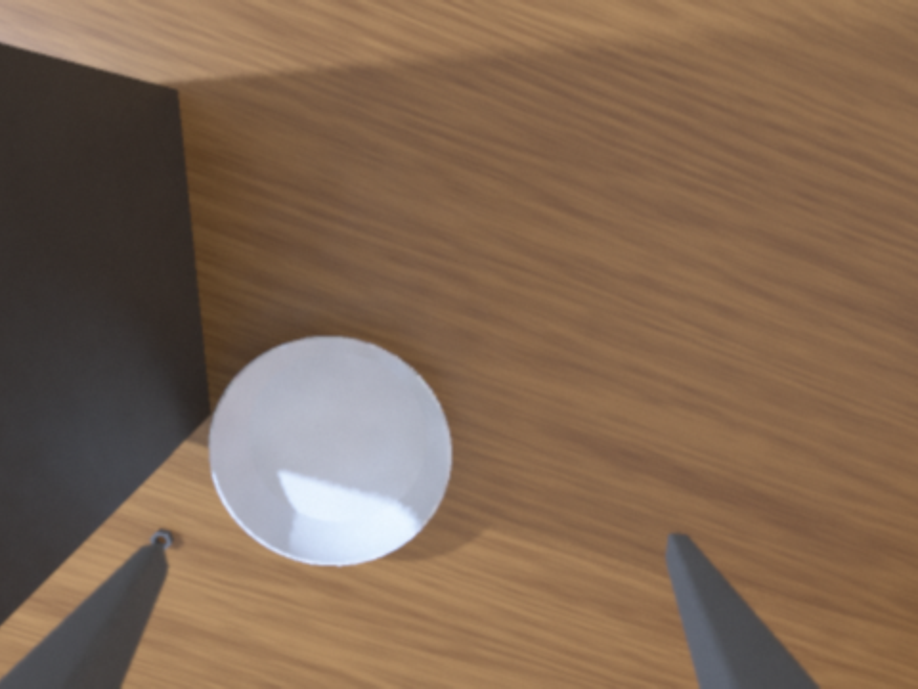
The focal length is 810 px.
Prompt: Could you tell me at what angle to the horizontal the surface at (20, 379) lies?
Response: 90°

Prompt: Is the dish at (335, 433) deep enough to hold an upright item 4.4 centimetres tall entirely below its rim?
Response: No

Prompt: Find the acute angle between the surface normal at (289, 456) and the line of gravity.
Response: 0°

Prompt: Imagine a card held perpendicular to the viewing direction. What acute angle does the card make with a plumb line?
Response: 78°

